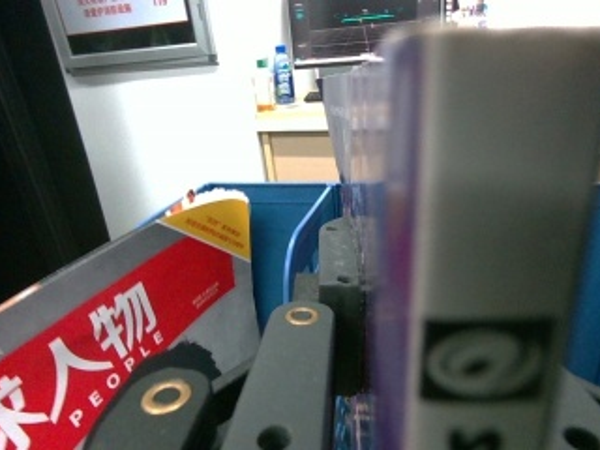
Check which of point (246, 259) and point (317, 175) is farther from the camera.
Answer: point (317, 175)
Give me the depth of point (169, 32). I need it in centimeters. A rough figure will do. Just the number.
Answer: 141
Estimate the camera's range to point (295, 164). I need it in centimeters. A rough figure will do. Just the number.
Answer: 150
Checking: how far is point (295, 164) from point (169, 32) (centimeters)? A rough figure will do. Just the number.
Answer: 61
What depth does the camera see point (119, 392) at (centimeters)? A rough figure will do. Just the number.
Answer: 19
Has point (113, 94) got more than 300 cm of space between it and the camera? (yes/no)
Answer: no
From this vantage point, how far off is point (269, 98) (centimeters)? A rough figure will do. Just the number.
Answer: 146
